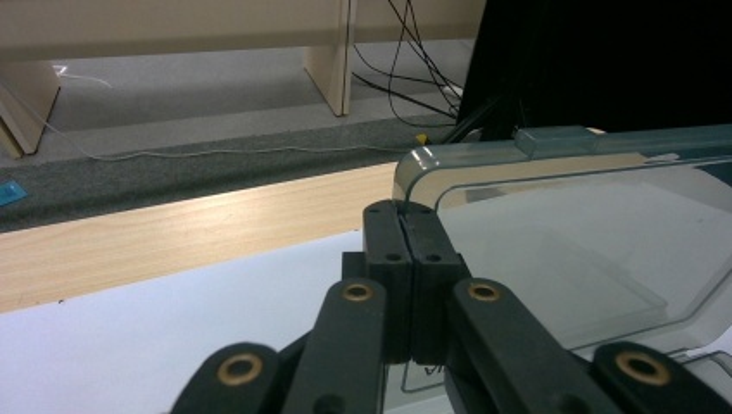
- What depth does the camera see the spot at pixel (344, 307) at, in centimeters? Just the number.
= 6.7
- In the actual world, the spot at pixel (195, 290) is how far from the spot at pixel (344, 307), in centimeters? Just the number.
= 21.3
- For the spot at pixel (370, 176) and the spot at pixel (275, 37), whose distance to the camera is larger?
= spot at pixel (275, 37)
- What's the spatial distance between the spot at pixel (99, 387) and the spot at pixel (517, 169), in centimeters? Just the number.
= 23.3
